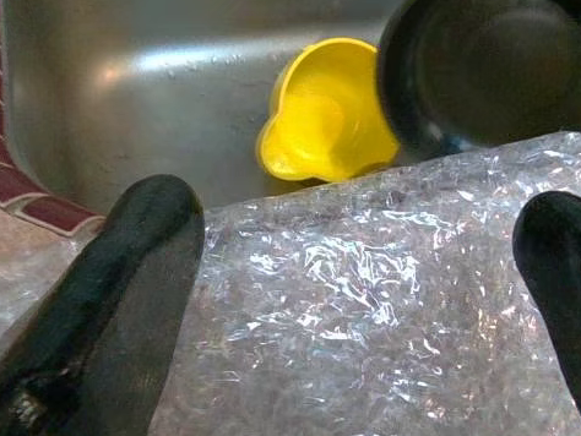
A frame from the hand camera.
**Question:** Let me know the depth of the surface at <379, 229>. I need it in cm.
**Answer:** About 11.9 cm.

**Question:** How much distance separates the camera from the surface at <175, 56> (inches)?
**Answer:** About 16.6 in.

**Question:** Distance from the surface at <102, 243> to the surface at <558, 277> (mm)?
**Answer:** About 77 mm.

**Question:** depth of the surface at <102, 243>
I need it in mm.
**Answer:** About 75 mm.

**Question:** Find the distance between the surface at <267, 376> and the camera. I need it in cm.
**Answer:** About 10.0 cm.

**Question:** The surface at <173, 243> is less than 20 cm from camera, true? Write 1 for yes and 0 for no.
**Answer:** 1

